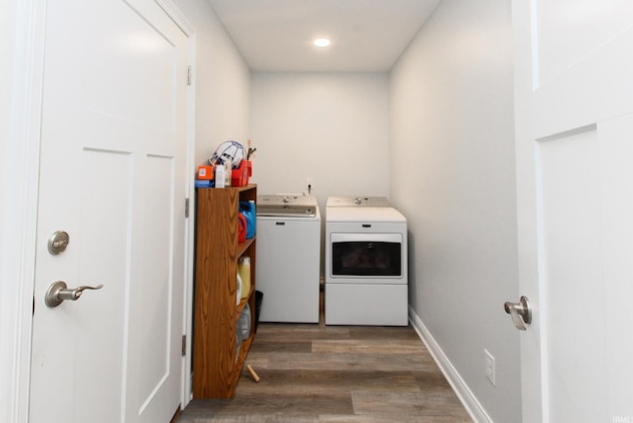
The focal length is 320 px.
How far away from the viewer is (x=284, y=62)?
3.24 m

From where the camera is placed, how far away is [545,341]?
71cm

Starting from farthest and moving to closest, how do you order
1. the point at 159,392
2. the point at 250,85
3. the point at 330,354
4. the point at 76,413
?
the point at 250,85 > the point at 330,354 > the point at 159,392 > the point at 76,413

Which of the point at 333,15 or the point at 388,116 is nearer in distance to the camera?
the point at 333,15

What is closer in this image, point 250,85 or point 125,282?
point 125,282

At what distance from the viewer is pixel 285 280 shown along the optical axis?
2706 millimetres

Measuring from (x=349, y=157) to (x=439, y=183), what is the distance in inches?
60.8

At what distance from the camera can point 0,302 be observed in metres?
0.71

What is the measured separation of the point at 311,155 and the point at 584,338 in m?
3.14

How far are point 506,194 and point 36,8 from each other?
165cm

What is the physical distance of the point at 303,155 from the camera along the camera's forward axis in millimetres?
3563

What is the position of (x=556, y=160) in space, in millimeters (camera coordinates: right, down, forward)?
(503, -106, 672)

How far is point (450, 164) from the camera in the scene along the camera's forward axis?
1.95 meters

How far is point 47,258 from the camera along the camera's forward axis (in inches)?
32.5

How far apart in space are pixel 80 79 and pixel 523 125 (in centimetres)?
121

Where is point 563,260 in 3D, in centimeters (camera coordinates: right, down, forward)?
(50, 10, 65)

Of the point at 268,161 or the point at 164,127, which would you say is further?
the point at 268,161

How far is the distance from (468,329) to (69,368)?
1.73m

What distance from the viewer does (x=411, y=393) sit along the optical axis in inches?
70.5

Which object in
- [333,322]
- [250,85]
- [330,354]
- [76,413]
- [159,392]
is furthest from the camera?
[250,85]

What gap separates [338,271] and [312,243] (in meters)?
0.31

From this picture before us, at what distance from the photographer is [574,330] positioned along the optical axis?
619 millimetres

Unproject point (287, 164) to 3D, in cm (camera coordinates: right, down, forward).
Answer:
(-32, -52, 356)
